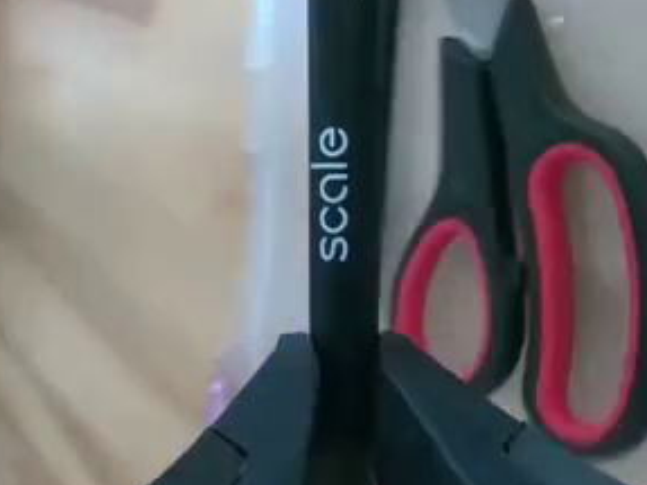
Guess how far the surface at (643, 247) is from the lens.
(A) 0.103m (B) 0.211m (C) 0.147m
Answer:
C
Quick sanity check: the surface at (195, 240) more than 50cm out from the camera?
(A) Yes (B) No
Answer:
B
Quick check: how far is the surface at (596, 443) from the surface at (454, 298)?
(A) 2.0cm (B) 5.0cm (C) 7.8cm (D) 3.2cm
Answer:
B
